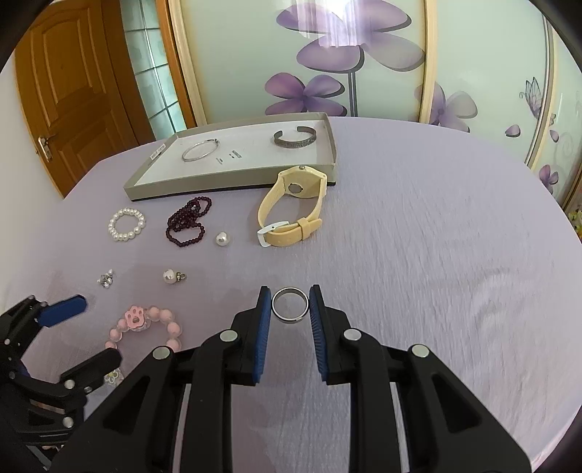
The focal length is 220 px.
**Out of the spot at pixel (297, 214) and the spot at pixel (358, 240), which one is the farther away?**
The spot at pixel (297, 214)

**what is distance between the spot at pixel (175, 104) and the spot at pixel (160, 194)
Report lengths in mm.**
2555 millimetres

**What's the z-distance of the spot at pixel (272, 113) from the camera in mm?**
711 millimetres

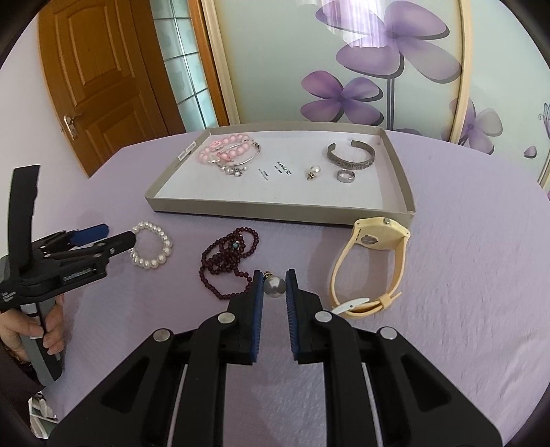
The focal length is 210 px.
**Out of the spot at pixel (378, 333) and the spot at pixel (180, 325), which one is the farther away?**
The spot at pixel (180, 325)

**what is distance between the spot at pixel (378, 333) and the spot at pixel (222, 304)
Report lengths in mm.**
123 millimetres

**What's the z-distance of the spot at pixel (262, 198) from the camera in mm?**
232 millimetres

